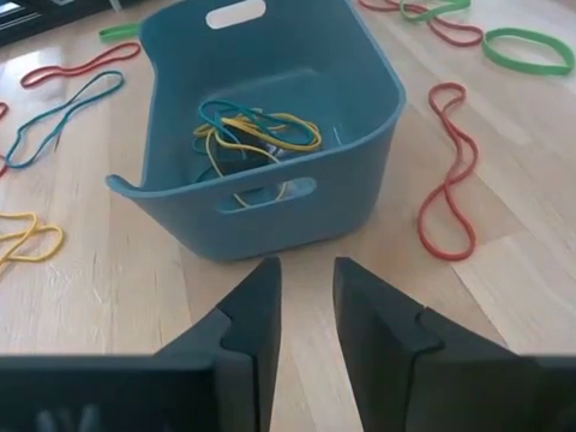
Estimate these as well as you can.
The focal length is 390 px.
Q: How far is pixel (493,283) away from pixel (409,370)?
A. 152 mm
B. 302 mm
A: A. 152 mm
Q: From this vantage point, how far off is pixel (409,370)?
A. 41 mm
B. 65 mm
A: B. 65 mm
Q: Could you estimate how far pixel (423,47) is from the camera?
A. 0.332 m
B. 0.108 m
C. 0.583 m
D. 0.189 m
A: A. 0.332 m
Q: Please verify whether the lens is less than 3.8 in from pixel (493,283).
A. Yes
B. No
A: B. No
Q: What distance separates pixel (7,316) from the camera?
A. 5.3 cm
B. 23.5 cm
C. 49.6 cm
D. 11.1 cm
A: B. 23.5 cm
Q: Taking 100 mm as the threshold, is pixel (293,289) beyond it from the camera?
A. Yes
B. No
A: A. Yes
